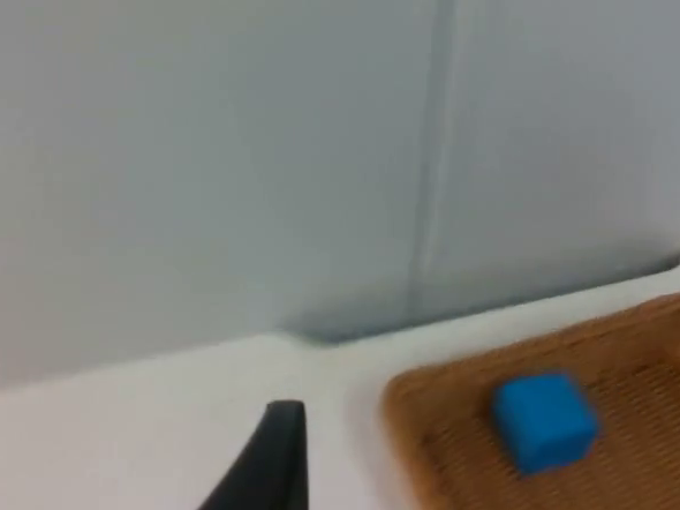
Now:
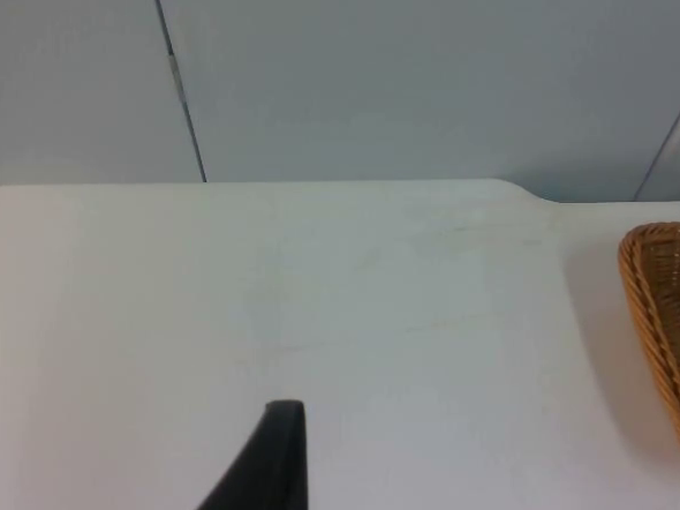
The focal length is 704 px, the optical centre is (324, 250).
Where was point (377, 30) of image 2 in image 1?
[97, 208]
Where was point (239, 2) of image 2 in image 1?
out of view
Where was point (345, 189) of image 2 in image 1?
[120, 353]
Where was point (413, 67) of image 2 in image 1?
[151, 232]
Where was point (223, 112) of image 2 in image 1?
out of view
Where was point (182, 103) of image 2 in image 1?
out of view
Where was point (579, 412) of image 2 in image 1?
out of view
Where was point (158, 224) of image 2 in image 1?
out of view
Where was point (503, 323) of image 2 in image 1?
hidden
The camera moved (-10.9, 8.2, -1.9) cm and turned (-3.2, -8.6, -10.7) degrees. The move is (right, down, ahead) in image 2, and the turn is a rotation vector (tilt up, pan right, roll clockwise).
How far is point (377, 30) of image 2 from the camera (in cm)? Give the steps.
Same point in image 1: (97, 208)
Lens distortion: small
Corrected for the turn = (97, 208) rotated by (3.2, 8.6, 10.7) degrees = (222, 140)
Disparity in x = 222 - 377 = -155 px
Pixels from centre = 222 - 324 = -102 px
Depth = (focal length * move right - pixels from centre * move ahead) / disparity = (704 * (-10.9) - (-102) * (-1.9)) / (-155) = (-7673.6 - 193.8) / (-155) = -7867.4 / (-155) = 50.8 cm
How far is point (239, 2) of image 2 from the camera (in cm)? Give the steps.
Same point in image 1: out of view, so can't triangulate
Depth by eye: about 48.8 cm
